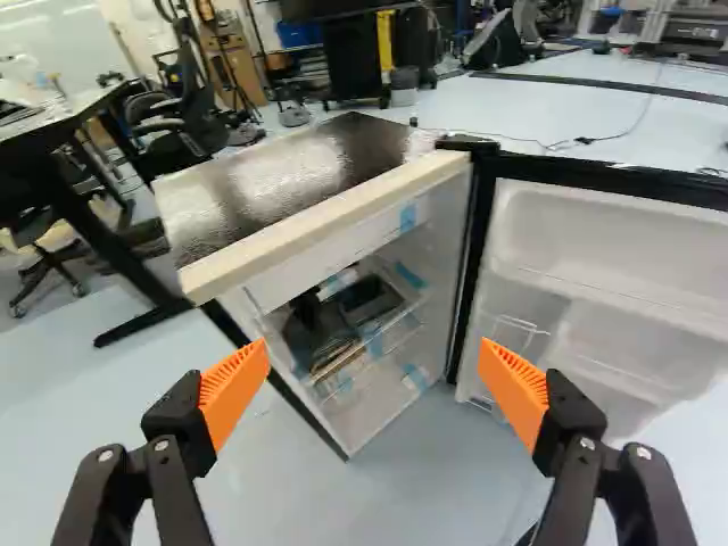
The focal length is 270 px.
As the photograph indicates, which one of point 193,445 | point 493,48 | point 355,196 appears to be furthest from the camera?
point 493,48

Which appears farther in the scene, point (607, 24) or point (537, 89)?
point (607, 24)

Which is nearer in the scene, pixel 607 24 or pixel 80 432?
pixel 80 432

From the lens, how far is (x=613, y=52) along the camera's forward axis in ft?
12.780

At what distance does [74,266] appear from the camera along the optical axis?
1754 mm

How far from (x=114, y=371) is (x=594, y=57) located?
629.4cm

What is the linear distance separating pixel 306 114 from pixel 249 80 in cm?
135.2

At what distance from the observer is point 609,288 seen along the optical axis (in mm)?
407

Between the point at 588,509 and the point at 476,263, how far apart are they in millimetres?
502

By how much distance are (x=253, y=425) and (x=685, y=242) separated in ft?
3.805

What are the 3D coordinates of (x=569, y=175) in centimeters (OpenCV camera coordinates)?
(26.2, -14.8, 36.3)

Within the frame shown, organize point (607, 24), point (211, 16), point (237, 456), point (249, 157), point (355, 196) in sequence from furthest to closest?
1. point (607, 24)
2. point (211, 16)
3. point (237, 456)
4. point (249, 157)
5. point (355, 196)

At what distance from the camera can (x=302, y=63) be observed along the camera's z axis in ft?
13.224

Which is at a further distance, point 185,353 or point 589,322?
point 185,353

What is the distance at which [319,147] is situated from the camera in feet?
1.614

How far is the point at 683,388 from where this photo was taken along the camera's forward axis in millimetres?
430

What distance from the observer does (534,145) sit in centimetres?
218.8

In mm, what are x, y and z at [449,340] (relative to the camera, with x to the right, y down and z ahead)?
(213, 161, 780)

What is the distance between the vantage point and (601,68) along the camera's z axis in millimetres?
3359

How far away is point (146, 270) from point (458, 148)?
1382 millimetres

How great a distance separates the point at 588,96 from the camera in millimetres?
2798

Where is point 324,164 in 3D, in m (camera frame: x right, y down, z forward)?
(-0.083, -0.196, 0.438)

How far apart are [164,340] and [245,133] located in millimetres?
2657
